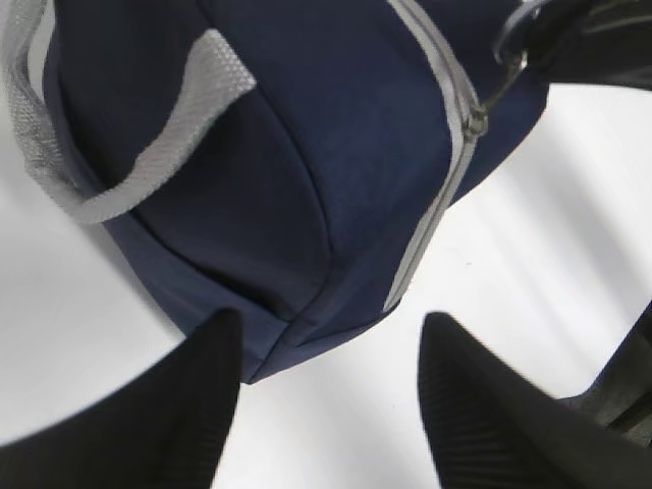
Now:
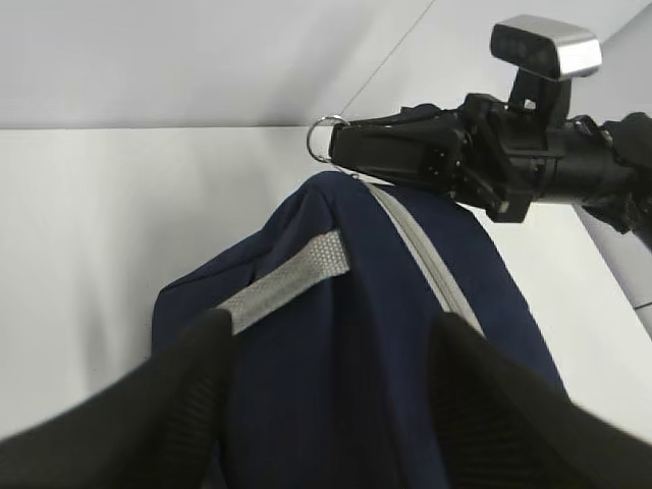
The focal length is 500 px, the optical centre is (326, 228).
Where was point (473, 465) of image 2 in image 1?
on the gripper
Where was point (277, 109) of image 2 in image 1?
out of view
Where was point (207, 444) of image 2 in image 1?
on the gripper
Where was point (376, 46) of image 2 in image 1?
out of view
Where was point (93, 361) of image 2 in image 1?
[19, 180]
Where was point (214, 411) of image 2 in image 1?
on the gripper
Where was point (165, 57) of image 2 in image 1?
out of view
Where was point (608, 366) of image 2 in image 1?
[596, 92]
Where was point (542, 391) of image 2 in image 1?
on the gripper
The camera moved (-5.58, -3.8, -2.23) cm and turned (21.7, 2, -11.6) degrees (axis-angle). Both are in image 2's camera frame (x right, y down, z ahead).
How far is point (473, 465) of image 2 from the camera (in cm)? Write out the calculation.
Match in image 1: it moves with the camera, so can't triangulate
Estimated depth ~ 9.1 cm
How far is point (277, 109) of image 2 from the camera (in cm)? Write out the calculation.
Match in image 1: out of view, so can't triangulate
Estimated depth ~ 53.6 cm
